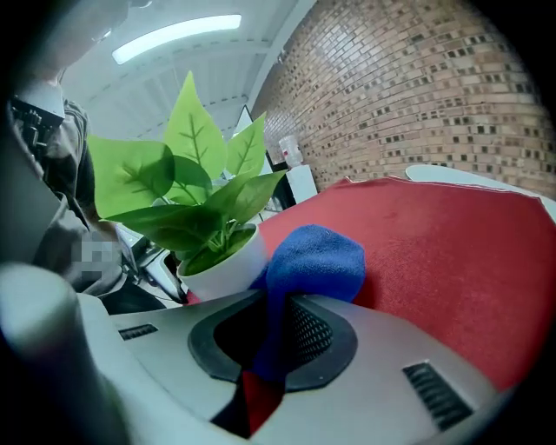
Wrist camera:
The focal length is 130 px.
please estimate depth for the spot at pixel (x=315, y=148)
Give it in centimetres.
190.9

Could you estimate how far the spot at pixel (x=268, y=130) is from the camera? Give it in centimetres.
283.9

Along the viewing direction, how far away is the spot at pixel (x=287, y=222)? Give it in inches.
15.6

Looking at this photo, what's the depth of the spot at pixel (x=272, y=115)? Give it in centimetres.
238.4

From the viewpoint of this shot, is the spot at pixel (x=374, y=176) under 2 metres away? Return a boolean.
true

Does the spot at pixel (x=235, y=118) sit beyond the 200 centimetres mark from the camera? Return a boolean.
true

